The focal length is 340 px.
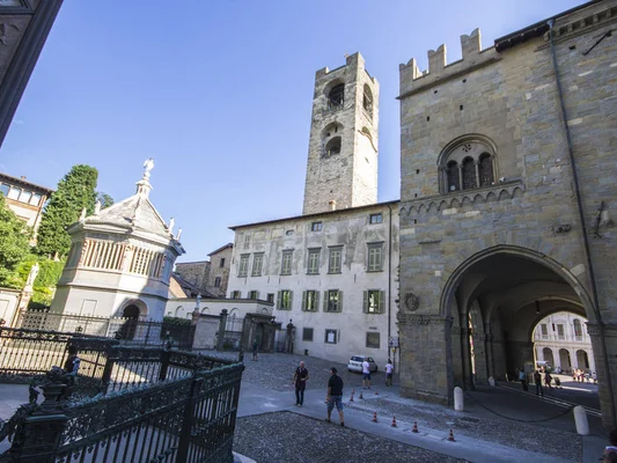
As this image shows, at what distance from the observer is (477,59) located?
1591 centimetres

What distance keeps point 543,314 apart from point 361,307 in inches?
513

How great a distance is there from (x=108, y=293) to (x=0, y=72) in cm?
1794

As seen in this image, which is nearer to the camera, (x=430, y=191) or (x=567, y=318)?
(x=430, y=191)

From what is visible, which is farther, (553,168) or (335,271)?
(335,271)

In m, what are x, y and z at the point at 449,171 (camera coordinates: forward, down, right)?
(15.86, -2.78, 6.57)

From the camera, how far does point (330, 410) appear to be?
9281 millimetres

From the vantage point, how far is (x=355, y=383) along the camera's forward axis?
1832 cm

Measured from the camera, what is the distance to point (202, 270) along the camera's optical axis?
45.2 metres

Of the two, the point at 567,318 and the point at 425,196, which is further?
the point at 567,318

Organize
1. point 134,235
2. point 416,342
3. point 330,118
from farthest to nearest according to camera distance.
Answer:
1. point 330,118
2. point 134,235
3. point 416,342

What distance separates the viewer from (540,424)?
11423 mm

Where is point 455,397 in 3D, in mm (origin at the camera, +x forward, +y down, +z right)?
(12399, 6045, 5343)

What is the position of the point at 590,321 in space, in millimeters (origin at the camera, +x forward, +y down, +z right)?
(10811, 2823, 8890)

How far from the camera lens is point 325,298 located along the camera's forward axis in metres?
27.5

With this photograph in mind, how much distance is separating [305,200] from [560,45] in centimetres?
2840

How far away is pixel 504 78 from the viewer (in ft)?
49.3

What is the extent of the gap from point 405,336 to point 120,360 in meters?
11.3

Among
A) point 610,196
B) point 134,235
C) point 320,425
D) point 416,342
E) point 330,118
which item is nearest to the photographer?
point 320,425

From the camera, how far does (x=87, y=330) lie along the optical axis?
1652 centimetres

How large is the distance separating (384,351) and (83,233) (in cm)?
2056

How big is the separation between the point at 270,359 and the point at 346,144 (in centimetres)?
2599

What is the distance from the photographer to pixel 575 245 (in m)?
11.6
